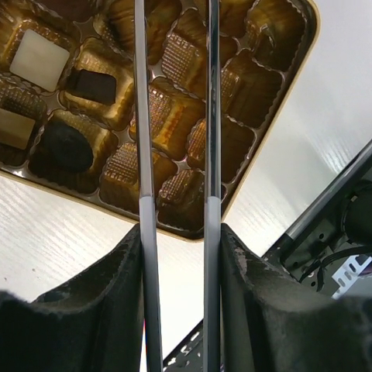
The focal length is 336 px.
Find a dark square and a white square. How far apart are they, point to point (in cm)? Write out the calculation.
Dark square: pixel (92, 86), depth ~ 20.4 cm
White square: pixel (39, 58), depth ~ 19.6 cm
Offset across the image ~ 3.3 cm
Depth offset = 20.4 - 19.6 = 0.8 cm
Distance = sqrt(offset across the image**2 + depth offset**2) = sqrt(3.3**2 + 0.8**2) = 3.4 cm
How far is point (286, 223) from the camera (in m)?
0.339
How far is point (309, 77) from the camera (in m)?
0.299
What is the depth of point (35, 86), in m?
0.198
